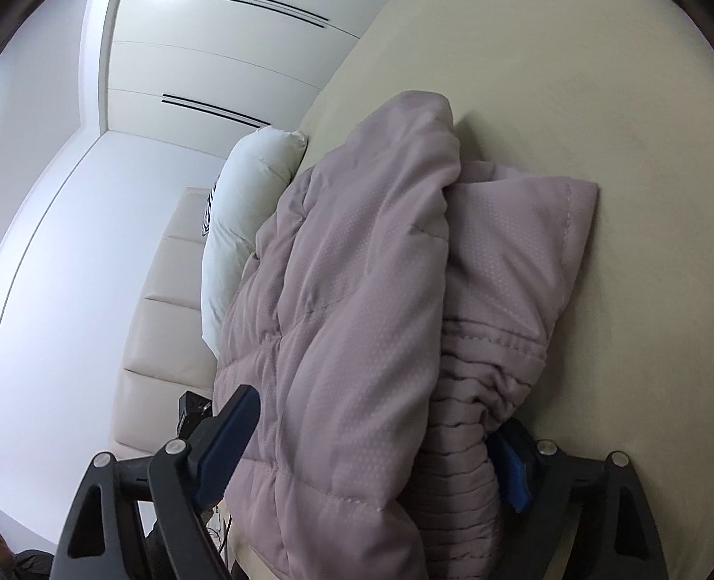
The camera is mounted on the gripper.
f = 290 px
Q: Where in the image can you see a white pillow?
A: <243, 215>
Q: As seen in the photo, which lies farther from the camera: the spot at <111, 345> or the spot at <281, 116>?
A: the spot at <281, 116>
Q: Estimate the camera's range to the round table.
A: This photo doesn't show any round table.
